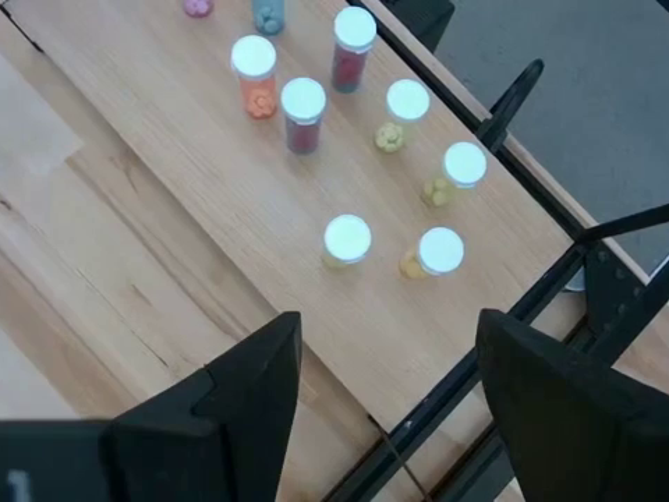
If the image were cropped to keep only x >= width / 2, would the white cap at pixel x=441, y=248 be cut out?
no

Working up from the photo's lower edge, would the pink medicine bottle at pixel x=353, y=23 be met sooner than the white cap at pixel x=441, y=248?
no

